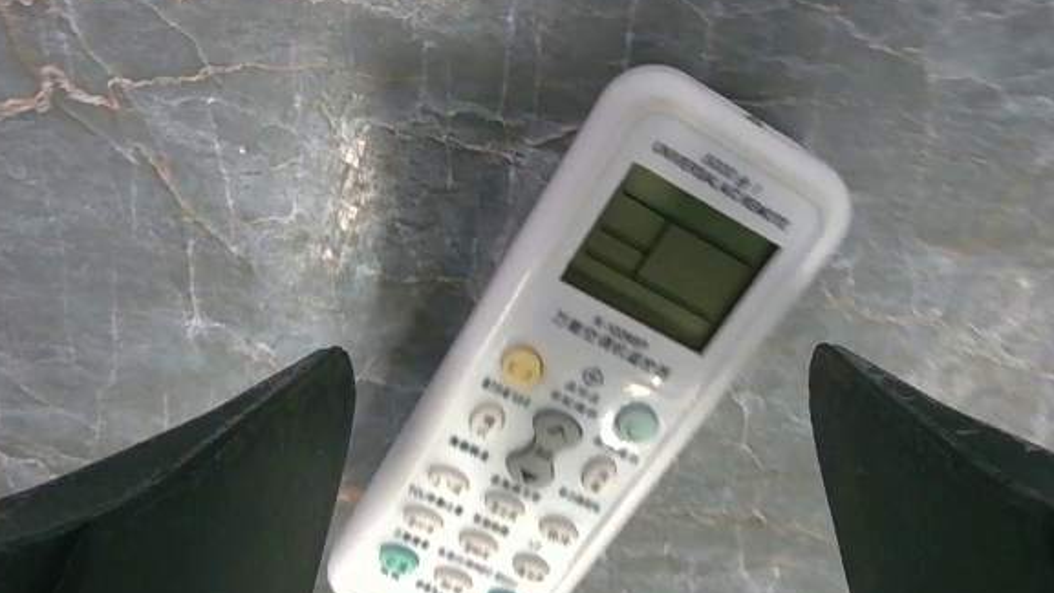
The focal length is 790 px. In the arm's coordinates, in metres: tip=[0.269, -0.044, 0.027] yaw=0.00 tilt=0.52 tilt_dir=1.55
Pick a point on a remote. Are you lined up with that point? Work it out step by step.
Remote: pixel (687, 222)
Where the gripper would land: (578, 368)
Gap right in the picture: about 0.019 m
Gap up in the picture: about 0.030 m
Picture right, in the arm's axes = (cos(yaw), sin(yaw)) = (cos(0.00), sin(0.00)) = (1.000, 0.000)
Picture up, in the arm's axes = (-sin(yaw), cos(yaw)) = (0.000, 1.000)
Move = gap right * picture right + gap up * picture up = 0.019 * (1.000, 0.000) + 0.030 * (0.000, 1.000) = (0.019, 0.030) m
New position = tip + move = (0.269, -0.044) + (0.019, 0.030) = (0.288, -0.014) m
Length of the move = sqrt(0.019^2 + 0.030^2) = 0.036 m
Lined up (within 0.02 m)? 0.036 >= 0.02, so no
